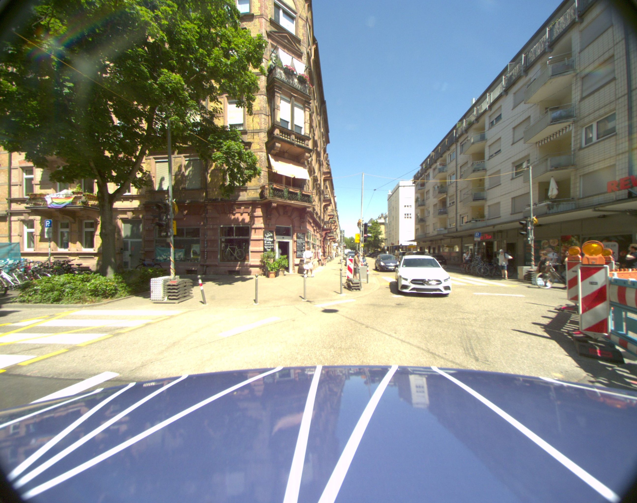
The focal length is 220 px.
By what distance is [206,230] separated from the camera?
43.0ft

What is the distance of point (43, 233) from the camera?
14.7 metres

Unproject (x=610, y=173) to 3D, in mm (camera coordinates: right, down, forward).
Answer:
(14508, -4003, 11154)

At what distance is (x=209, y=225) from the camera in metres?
13.2

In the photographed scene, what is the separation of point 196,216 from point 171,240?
6.91 ft

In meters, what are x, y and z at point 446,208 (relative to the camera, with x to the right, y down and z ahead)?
(16.02, -5.74, 28.27)

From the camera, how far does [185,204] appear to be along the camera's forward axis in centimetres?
1321

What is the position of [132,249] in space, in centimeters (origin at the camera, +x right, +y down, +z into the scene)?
(-1153, -30, 1378)

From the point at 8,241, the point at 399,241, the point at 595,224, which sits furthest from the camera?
the point at 399,241

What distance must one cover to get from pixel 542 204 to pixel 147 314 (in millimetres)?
20675

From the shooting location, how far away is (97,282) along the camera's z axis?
782 cm

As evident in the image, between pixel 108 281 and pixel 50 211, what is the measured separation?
10.7 metres

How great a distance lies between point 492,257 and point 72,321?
2743 centimetres

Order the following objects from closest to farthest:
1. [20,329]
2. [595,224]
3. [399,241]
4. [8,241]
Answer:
[20,329]
[595,224]
[8,241]
[399,241]

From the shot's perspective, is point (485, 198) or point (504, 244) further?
point (485, 198)

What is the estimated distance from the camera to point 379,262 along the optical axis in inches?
762

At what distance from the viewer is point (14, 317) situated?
631 centimetres

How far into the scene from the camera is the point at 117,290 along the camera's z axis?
8.24 m

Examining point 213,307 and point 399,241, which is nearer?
point 213,307

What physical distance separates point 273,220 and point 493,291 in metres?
11.9

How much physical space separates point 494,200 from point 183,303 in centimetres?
2387

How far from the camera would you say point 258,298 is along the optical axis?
27.1 ft

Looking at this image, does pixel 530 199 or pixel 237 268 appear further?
pixel 530 199
